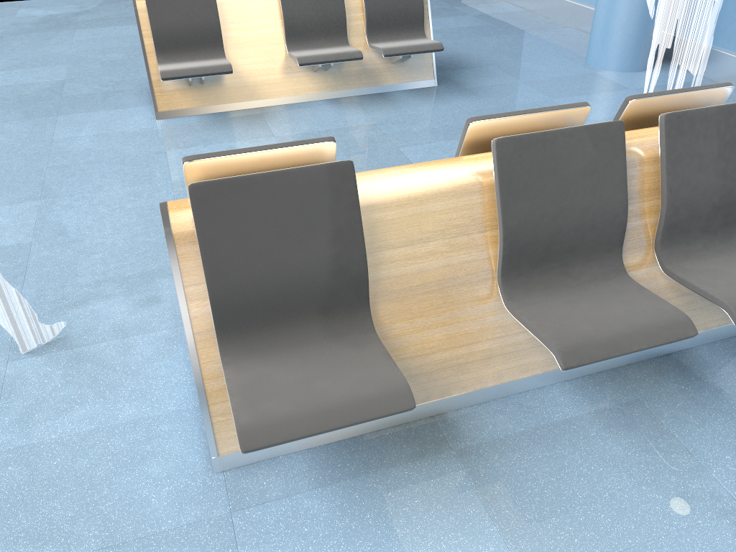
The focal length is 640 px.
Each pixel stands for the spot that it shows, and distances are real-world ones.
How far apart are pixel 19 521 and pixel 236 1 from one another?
3.97 metres

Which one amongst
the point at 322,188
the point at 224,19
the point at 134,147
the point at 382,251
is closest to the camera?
the point at 322,188

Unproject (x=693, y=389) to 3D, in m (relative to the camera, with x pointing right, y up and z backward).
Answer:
(1.20, -0.42, -2.35)

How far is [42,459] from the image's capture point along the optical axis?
2.12 m

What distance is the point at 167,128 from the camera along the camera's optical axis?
461 centimetres

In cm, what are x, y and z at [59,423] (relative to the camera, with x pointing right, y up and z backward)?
(-109, -52, -225)

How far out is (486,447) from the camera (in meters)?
2.14

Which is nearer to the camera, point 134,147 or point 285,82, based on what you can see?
point 134,147

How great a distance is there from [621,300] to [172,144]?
10.7 ft

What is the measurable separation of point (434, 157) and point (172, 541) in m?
2.92

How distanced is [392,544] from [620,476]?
773mm

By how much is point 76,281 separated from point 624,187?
2.41 metres

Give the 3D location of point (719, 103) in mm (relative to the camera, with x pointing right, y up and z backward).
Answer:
(1400, 688, -2536)

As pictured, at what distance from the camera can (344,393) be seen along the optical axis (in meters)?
1.78

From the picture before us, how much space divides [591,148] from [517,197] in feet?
1.03

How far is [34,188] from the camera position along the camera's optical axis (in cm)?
382

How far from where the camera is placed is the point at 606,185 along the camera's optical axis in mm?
2186

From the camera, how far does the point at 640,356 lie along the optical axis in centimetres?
248

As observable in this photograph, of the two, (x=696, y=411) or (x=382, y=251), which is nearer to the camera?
(x=382, y=251)

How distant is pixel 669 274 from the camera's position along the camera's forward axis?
2.33 meters

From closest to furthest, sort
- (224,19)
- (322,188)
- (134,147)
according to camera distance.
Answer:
(322,188), (134,147), (224,19)

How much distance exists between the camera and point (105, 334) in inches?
105

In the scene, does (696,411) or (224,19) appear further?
(224,19)
